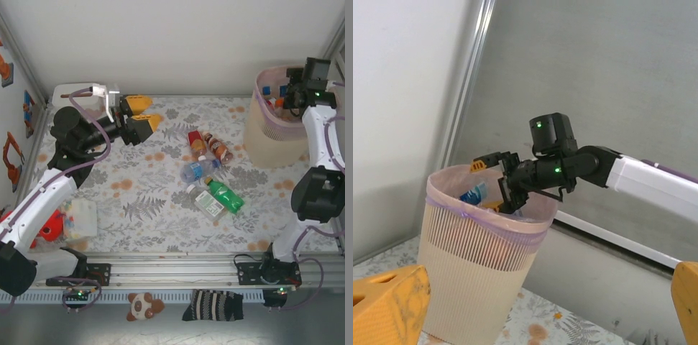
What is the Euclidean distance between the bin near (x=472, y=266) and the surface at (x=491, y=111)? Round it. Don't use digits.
fifty-one centimetres
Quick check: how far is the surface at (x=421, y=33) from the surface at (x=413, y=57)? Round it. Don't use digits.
six centimetres
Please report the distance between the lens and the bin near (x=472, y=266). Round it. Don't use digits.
fifty centimetres
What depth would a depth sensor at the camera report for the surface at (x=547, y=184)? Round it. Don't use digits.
forty-nine centimetres
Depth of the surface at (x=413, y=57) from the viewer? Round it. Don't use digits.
seventy centimetres
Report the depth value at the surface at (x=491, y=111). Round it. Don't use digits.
eighty-seven centimetres
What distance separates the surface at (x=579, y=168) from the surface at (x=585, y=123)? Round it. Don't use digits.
thirty-six centimetres
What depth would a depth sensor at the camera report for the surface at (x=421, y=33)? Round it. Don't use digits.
seventy centimetres
